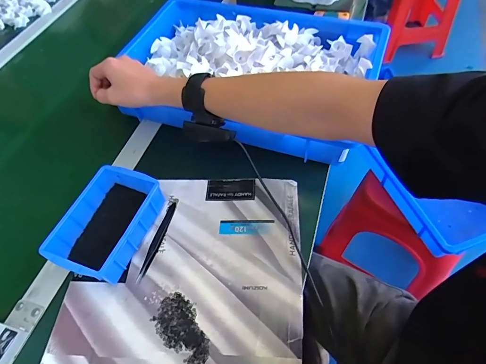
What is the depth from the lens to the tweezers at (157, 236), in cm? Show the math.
Edge pixels: (174, 198), (138, 283)
Physical size across the line of sight ≈ 12.7 cm
Apparent size = √((174 - 138)² + (283 - 198)²) = 92 px
Focal length ≈ 330 px
Depth = focal length × physical size / apparent size = 330 × 12.7 / 92 = 45.6 cm
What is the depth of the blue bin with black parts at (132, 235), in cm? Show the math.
Edge pixels: (136, 171), (73, 272)
Physical size across the line of sight ≈ 16.0 cm
Apparent size = √((136 - 73)² + (272 - 171)²) = 119 px
Depth = focal length × physical size / apparent size = 330 × 16.0 / 119 = 44.4 cm
